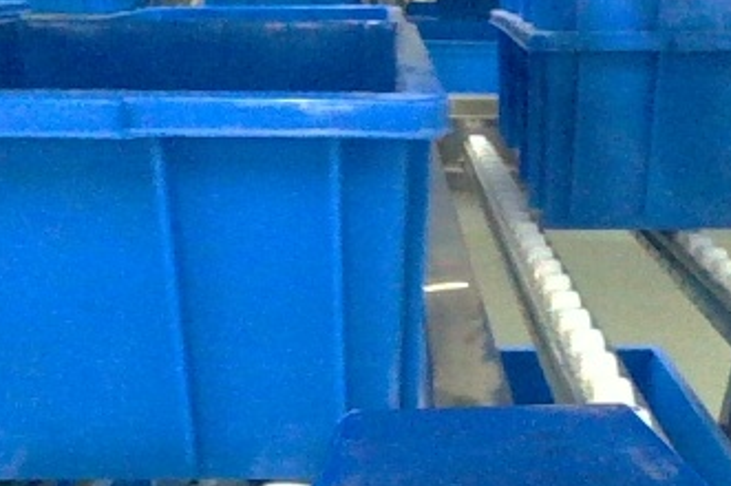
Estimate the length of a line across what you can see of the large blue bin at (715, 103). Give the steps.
Actual span ≈ 16.8 cm
Edges: (709, 225), (719, 33)
Span in pixels = √((719 − 709)² + (225 − 33)²) = 192 px
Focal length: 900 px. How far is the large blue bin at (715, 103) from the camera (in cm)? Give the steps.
Distance = focal length × actual span ÷ span in pixels = 900 × 16.8 ÷ 192 = 78.8 cm
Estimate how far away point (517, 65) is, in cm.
86.2
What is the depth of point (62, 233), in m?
0.350
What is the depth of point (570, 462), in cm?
9.7
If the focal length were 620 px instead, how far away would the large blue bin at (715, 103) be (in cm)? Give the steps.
Distance = focal length × actual span ÷ span in pixels = 620 × 16.8 ÷ 192 = 54.2 cm
